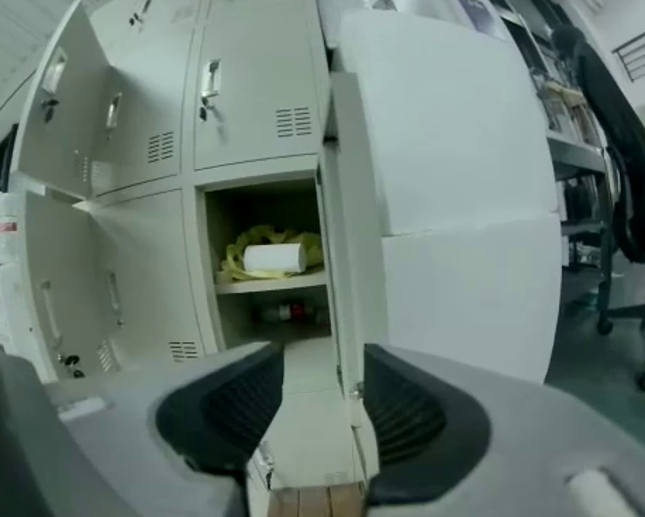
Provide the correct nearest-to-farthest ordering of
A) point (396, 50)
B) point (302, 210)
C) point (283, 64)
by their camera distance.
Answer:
point (396, 50)
point (283, 64)
point (302, 210)

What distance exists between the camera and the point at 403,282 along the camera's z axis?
0.345 m

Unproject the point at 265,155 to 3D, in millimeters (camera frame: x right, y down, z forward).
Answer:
(-111, -198, 375)

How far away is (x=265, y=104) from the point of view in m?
0.362

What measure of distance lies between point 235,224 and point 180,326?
36.6cm

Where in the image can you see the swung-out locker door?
[348, 243]

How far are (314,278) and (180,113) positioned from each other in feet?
1.567

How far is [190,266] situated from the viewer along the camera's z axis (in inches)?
15.44

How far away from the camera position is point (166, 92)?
1.118 feet

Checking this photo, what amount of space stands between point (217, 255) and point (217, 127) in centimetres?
29.3

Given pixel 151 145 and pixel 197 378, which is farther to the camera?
pixel 151 145

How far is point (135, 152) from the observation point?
35.5 cm

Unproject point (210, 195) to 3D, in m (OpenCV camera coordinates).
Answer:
(-0.267, -0.147, 0.456)

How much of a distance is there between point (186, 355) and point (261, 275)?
253mm

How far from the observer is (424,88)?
1.042ft

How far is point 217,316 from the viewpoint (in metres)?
0.432

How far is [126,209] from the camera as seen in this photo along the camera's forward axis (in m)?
0.369

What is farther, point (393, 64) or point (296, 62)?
point (296, 62)
